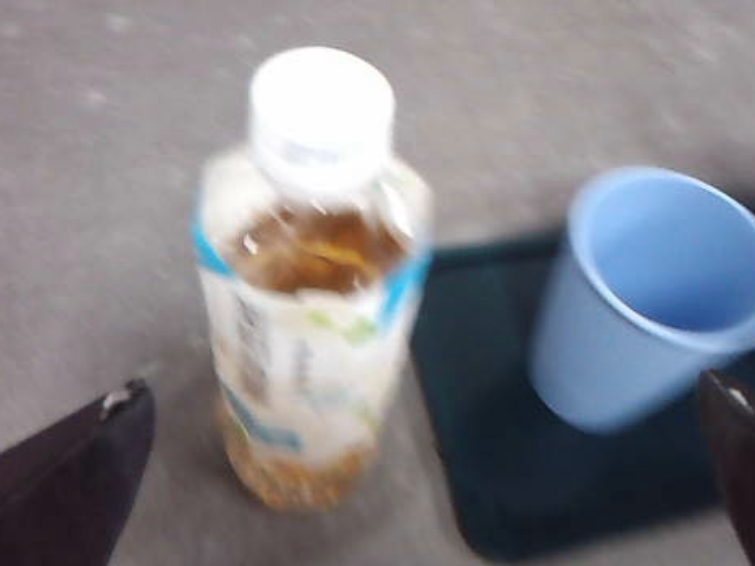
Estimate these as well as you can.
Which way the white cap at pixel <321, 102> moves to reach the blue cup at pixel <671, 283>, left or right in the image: right.
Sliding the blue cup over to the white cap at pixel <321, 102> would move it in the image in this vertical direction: up.
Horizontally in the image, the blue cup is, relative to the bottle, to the right.
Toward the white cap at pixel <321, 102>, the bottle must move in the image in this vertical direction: up.
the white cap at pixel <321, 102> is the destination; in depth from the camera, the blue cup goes closer
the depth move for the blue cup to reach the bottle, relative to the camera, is closer
